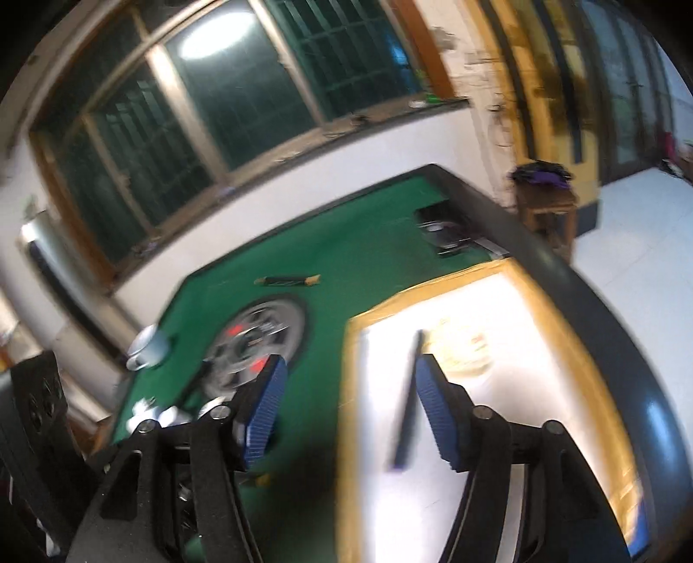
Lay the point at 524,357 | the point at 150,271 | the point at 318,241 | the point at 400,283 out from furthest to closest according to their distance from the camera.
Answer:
1. the point at 150,271
2. the point at 318,241
3. the point at 400,283
4. the point at 524,357

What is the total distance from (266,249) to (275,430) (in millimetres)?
496

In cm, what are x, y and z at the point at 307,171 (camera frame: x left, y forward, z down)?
(20.2, 122.0, -60.5)

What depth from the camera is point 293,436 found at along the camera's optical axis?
0.253 m

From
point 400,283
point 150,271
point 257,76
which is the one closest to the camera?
point 400,283

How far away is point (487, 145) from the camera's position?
3.856 feet

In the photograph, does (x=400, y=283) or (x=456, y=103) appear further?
(x=456, y=103)

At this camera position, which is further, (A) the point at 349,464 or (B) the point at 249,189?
(B) the point at 249,189

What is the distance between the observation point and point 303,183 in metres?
1.255

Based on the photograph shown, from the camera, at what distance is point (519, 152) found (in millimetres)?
1122

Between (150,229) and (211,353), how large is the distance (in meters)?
1.462

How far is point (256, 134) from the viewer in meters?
1.220

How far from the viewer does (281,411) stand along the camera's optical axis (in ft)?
0.932

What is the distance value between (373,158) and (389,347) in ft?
3.894

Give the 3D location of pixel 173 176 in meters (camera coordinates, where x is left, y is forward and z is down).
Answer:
(1.102, 1.299, -0.732)

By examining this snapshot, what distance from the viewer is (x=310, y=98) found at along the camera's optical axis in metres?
1.052

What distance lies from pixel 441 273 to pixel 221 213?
4.304ft

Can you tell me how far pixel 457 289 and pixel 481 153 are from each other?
137.8cm

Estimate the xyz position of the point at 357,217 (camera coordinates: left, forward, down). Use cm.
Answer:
(-2.1, 58.4, -17.1)

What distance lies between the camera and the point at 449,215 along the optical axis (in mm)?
421

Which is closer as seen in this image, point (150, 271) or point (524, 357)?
point (524, 357)

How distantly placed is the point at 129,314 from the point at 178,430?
7.374ft

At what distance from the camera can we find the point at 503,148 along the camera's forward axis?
1.167 metres
